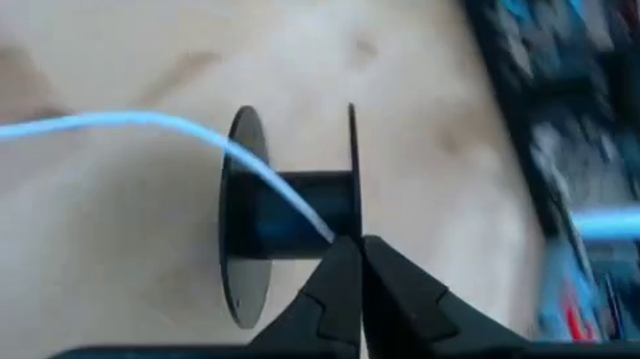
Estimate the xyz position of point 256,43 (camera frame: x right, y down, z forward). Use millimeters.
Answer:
(-29, -61, 190)

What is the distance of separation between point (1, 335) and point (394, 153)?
21.9 centimetres

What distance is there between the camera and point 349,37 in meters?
0.25

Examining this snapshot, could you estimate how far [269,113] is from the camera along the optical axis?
7.48 inches

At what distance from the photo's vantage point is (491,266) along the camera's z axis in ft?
1.25

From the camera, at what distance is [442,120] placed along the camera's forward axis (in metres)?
0.34

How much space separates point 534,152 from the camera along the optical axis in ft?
1.56

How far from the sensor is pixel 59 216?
4.66 inches

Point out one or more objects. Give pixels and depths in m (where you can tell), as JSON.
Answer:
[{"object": "white cord", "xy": [129, 120]}, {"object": "puck", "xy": [289, 205], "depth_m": 0.123}]

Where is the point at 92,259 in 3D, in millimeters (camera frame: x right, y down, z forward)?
(-66, 23, 122)

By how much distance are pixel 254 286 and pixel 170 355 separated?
11.4 cm

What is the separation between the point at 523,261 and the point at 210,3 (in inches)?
16.42

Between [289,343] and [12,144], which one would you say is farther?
[12,144]

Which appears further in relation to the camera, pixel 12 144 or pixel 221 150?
pixel 221 150

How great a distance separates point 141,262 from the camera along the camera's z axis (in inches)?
5.28

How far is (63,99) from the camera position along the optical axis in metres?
0.12

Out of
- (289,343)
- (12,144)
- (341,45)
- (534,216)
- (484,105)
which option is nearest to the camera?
(289,343)

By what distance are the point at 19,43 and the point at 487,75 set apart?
42.6cm
